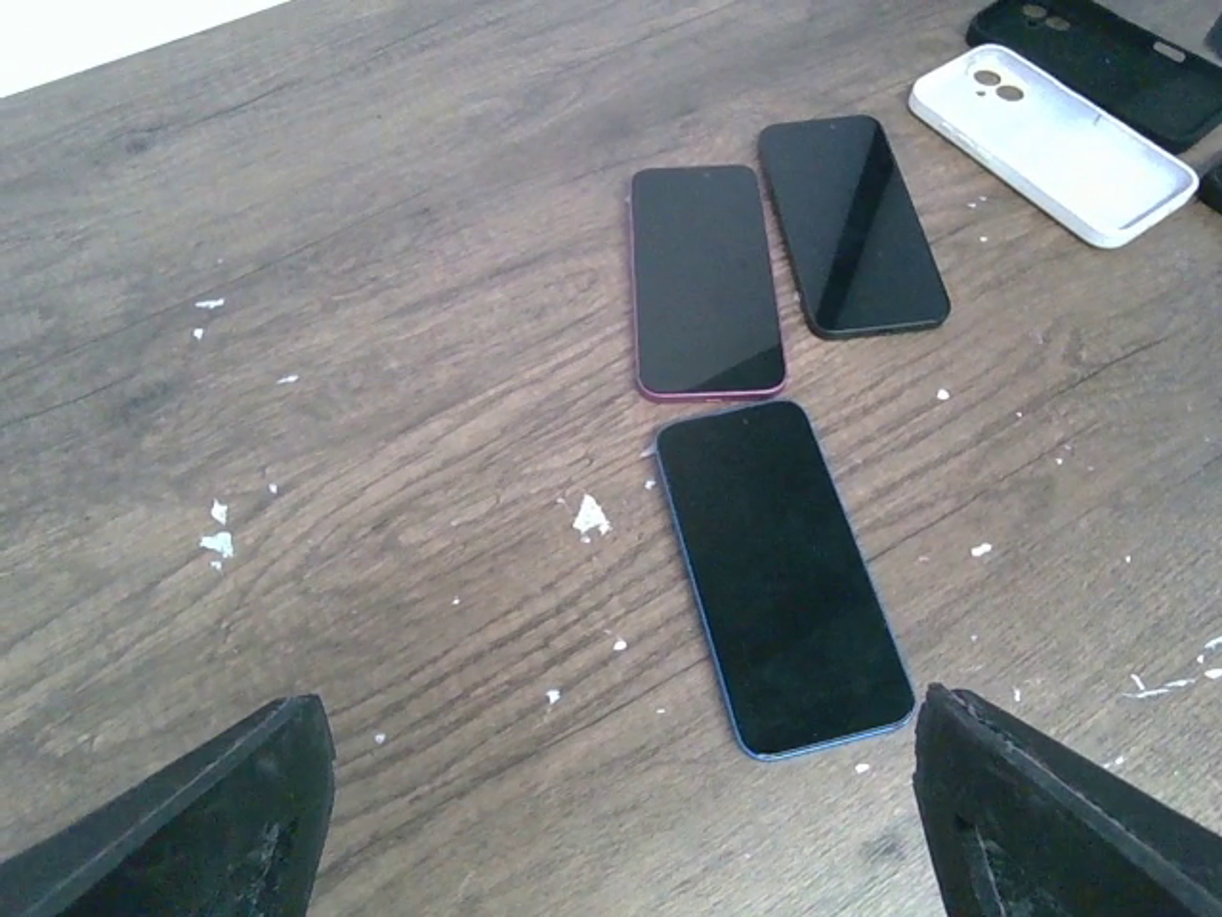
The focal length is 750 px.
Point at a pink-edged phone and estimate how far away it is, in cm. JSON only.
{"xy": [701, 266], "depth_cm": 38.1}
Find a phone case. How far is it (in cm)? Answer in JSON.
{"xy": [1083, 167], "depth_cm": 41.2}
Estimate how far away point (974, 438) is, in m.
0.342
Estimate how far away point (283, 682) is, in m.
0.299
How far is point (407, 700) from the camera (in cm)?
29.6
